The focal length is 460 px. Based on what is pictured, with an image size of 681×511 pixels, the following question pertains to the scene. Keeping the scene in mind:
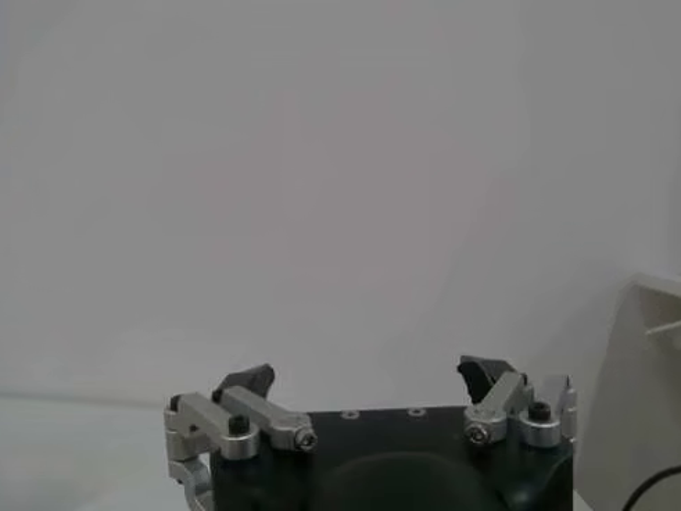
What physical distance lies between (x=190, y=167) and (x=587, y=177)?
0.471 m

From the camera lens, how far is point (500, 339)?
1.890 ft

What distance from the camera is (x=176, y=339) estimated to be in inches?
22.06

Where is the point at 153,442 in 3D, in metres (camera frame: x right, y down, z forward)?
(-0.200, 0.199, 0.481)

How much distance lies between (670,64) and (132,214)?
65.4 cm

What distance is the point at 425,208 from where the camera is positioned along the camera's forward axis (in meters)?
0.546

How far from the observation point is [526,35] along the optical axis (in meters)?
0.518

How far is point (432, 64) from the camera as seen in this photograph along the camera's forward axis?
52.1 cm

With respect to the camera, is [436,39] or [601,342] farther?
[601,342]

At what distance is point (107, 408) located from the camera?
21.33 inches

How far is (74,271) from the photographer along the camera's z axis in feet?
1.786

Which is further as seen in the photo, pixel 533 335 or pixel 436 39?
pixel 533 335

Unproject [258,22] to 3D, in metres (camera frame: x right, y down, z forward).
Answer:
(-0.091, -0.259, 0.512)

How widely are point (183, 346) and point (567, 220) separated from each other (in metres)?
0.495

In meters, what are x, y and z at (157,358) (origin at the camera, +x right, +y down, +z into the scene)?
(-0.226, 0.128, 0.562)

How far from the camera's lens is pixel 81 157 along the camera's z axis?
0.529 m

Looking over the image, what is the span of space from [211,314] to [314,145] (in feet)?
0.780

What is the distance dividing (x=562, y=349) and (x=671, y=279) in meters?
0.148

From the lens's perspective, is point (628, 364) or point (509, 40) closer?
point (509, 40)

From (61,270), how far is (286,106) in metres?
0.330

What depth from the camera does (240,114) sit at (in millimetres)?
526
